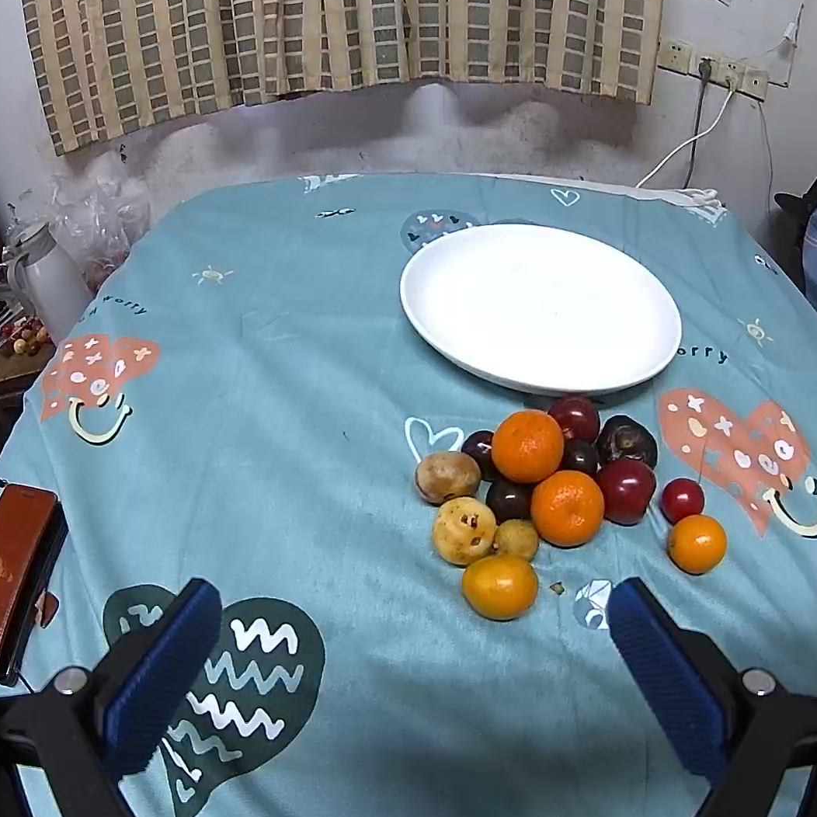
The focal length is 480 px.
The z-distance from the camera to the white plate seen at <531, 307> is 42.1 cm.
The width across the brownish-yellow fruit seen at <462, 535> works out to 3.5 cm.
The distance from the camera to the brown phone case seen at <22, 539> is 26.1 cm.
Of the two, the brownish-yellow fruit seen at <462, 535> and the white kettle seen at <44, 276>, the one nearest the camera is the brownish-yellow fruit.
